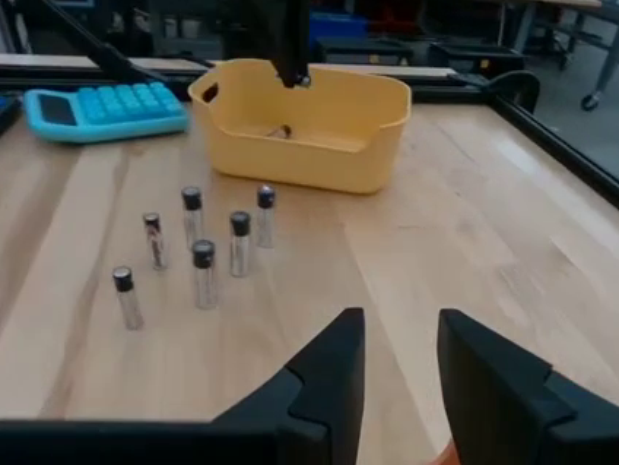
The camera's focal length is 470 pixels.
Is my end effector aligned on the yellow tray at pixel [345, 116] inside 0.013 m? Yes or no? No
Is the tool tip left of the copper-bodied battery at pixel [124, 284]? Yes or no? No
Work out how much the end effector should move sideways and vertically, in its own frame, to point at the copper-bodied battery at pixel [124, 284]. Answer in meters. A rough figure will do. Left by 0.15 m; down by 0.06 m
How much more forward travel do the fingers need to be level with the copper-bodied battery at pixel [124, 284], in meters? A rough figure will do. Around 0.15 m
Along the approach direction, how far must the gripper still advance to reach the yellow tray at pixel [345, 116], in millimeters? Around 445 mm
